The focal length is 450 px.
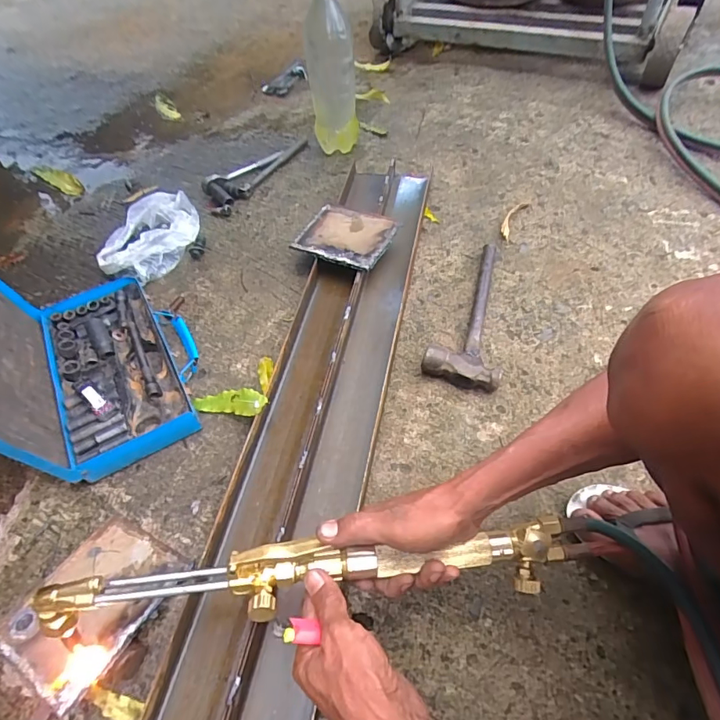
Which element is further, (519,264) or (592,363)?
(519,264)

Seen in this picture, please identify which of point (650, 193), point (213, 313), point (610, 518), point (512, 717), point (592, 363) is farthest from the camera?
point (650, 193)

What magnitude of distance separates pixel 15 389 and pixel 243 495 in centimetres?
28.5

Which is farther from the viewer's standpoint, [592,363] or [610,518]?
[592,363]

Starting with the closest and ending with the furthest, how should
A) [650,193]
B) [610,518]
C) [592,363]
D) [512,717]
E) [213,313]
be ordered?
[512,717], [610,518], [592,363], [213,313], [650,193]

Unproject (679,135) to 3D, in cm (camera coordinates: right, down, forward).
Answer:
(59.7, -41.9, 84.5)

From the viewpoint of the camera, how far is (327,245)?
69.9 cm

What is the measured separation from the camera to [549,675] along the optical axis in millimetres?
452

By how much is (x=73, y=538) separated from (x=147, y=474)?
101mm

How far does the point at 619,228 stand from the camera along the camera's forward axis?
749 millimetres

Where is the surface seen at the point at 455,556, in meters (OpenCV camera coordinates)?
(0.083, 0.170, 0.392)

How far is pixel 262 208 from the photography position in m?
0.833

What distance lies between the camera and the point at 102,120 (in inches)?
42.36

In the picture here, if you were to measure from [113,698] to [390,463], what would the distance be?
0.358 m

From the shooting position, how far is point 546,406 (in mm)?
595

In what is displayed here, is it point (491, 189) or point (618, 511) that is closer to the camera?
point (618, 511)

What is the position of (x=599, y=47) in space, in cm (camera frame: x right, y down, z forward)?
(49.7, -65.0, 94.1)

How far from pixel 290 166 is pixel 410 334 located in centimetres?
47.8

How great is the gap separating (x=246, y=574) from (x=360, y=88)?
1059 millimetres

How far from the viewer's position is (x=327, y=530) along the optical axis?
369mm

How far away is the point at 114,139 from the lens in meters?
1.024

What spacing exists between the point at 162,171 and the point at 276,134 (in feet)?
0.834

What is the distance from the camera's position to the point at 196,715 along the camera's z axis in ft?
1.359
